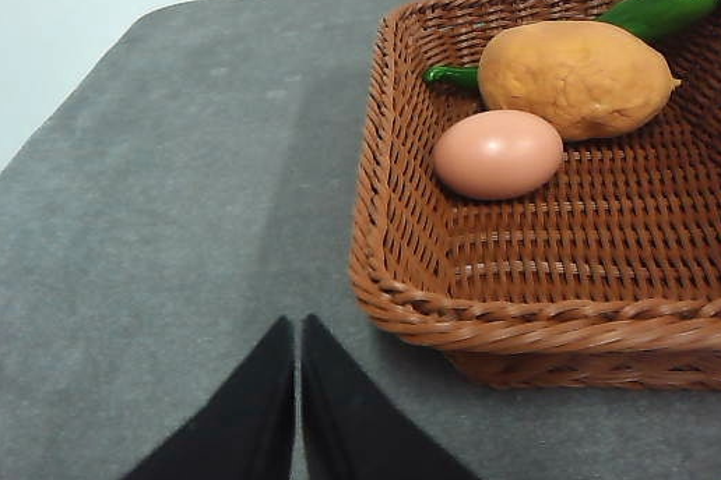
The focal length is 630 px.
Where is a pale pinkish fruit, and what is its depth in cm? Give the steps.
Location: (498, 154)
Edges: (432, 155), (563, 155)
Size in the image = 563 - 432 = 131 px
Physical size ~ 6.0 cm
Distance = focal length * physical size / size in the image = 630 * 6.0 / 131 = 28.9 cm
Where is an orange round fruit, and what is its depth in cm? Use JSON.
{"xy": [577, 77], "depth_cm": 30.7}
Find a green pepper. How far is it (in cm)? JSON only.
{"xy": [668, 0], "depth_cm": 34.3}
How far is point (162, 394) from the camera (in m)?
0.265
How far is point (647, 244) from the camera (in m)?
0.273
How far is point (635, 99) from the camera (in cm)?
30.5
